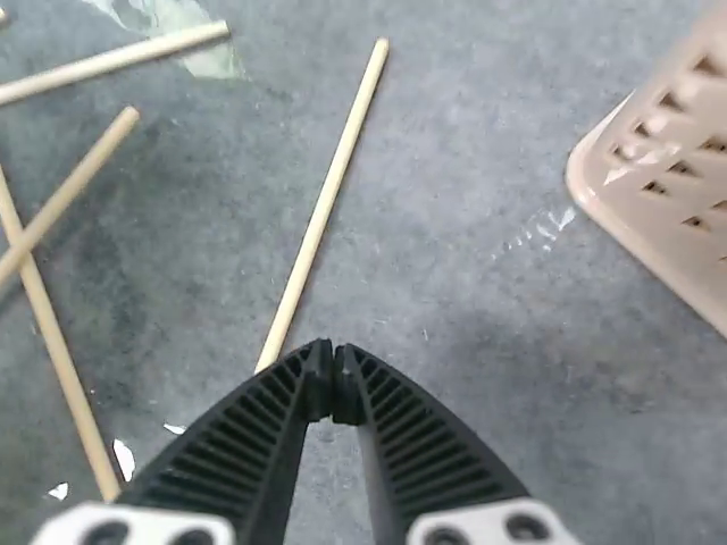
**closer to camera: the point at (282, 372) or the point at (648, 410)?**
point at (282, 372)

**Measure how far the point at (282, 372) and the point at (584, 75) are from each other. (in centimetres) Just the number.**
17.2

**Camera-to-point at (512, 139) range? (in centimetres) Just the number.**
20.3

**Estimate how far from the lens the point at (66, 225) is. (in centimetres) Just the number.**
20.2

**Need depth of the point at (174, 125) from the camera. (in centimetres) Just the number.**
20.9

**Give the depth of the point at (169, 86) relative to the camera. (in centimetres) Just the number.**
21.3

